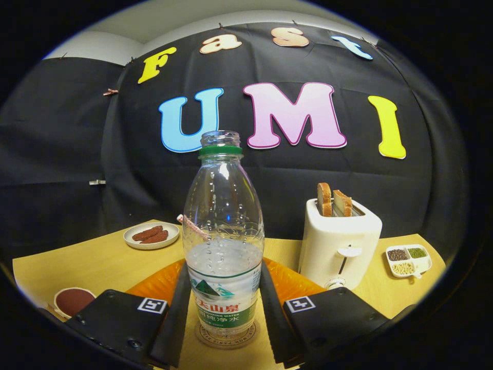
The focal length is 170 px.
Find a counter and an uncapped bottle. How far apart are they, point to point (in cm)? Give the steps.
Counter: at (98, 262), depth ≈ 33.0 cm
Uncapped bottle: at (223, 241), depth ≈ 10.0 cm
Difference across the image ≈ 40.5 cm
Depth difference = 33.0 − 10.0 = 23.0 cm
Distance = √(difference across the image² + depth difference²) = √(40.5² + 23.0²) = 46.6 cm
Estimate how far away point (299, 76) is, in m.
0.426
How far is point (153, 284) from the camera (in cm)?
9.1
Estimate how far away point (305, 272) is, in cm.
20.3
